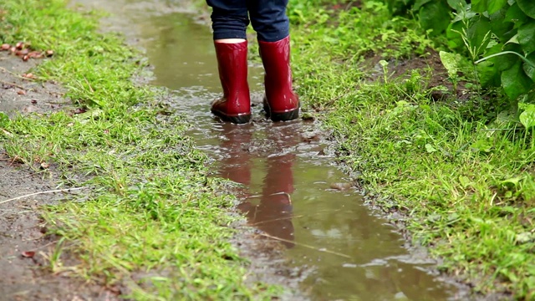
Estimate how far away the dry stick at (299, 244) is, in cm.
526.0
